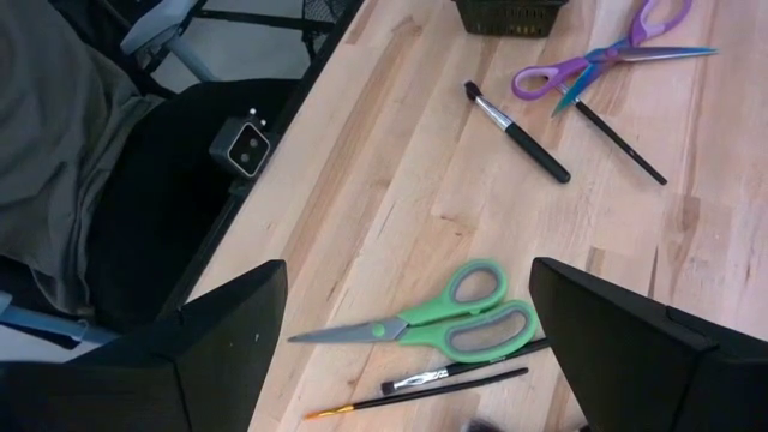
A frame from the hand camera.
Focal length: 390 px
How far from the tips of my gripper is the purple-handled scissors at (591, 65)? Tell me briefly.
Answer:
approx 13.9 inches
Is the silver ferrule at (502, 120) left or right of the robot hand? Tell me briefly.
Answer:
From what I can see, right.
Estimate the distance from the camera to the silver ferrule at (502, 120). Tell me briefly.
Answer:
Roughly 14.1 inches.
Please estimate how far the green-handled scissors at (420, 328) lies ahead of the gripper tips along its pointing axis. Tell me briefly.
Answer:
The green-handled scissors at (420, 328): 5.9 inches.
